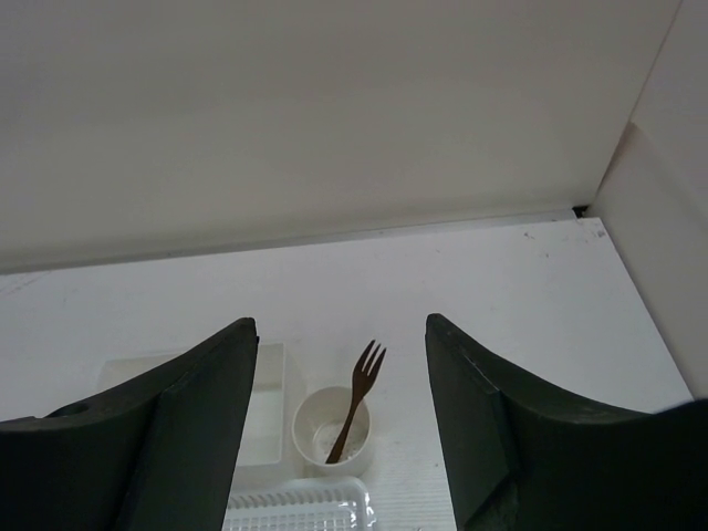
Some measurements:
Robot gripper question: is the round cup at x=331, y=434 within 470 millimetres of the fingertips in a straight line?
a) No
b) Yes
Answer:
b
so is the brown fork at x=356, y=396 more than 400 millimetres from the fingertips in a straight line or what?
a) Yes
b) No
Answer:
b
